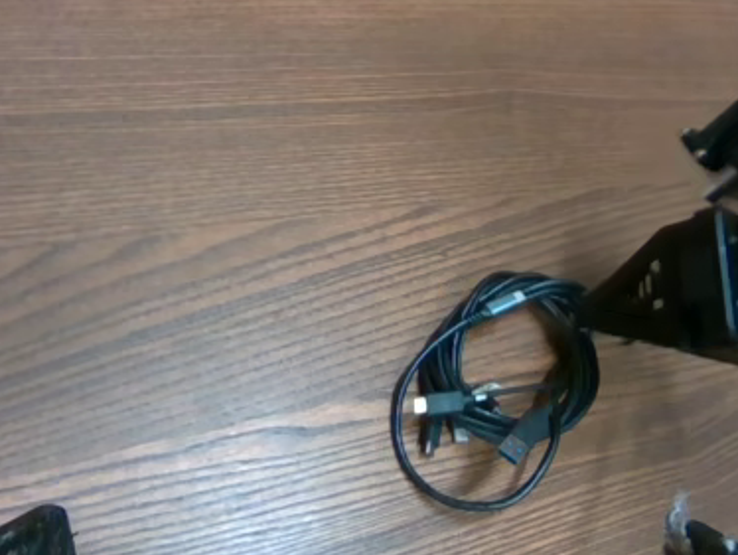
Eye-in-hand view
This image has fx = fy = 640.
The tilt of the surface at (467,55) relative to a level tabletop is 0°.
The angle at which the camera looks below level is 55°.
